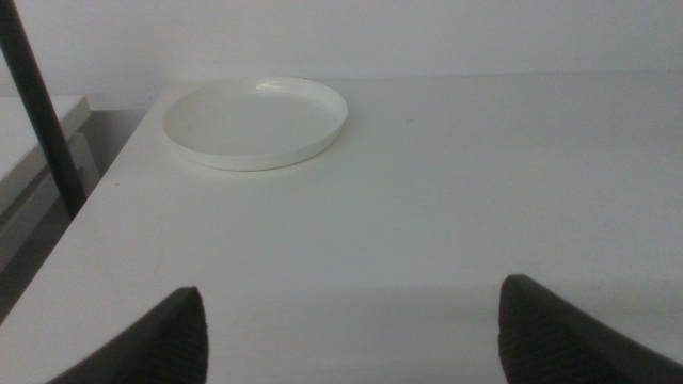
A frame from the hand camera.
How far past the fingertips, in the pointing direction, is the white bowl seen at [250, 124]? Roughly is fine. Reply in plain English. The gripper's remaining advance to be level with the white bowl seen at [250, 124] is 0.41 m.
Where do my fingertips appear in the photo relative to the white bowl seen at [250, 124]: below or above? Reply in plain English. The fingertips appear below the white bowl seen at [250, 124] in the photo.
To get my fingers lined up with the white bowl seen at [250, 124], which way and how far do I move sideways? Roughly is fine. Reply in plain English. Centering the tool tip on the white bowl seen at [250, 124] calls for a sideways translation of 0.10 m left.
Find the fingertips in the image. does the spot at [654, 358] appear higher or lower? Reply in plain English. The spot at [654, 358] is lower in the image.
